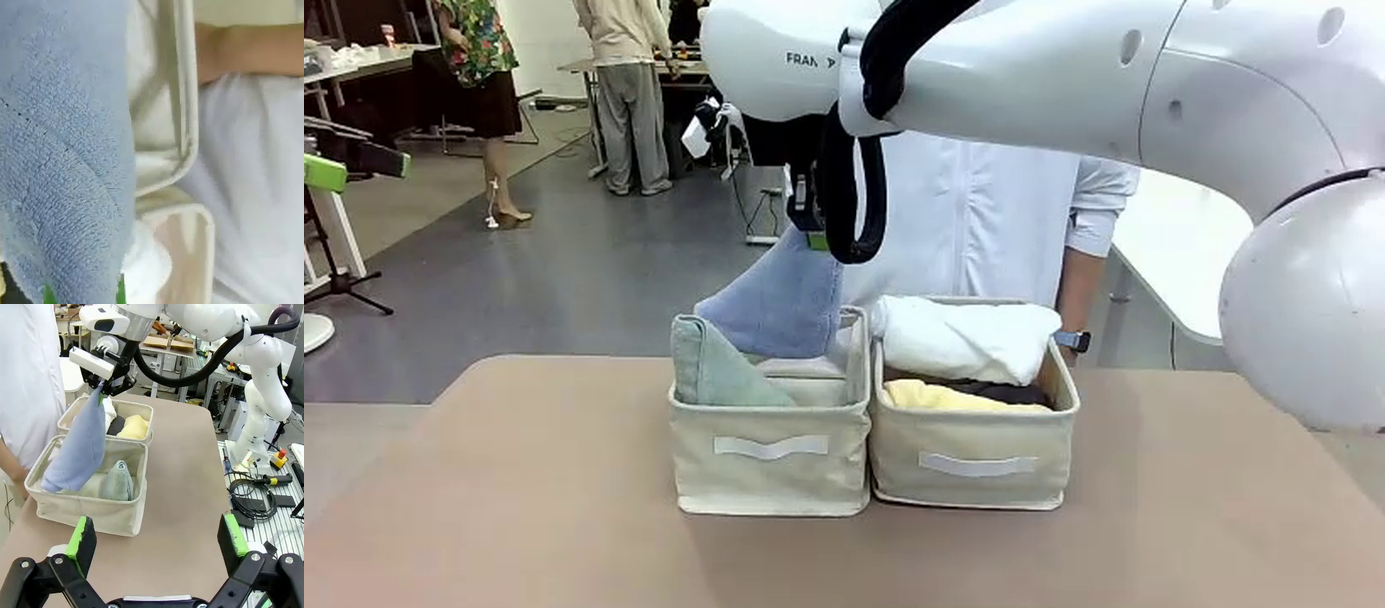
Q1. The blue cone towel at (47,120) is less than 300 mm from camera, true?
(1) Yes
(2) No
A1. 1

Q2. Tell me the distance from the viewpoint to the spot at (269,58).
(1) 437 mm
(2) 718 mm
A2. 1

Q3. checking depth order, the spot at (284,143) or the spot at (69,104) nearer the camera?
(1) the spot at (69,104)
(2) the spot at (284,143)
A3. 1

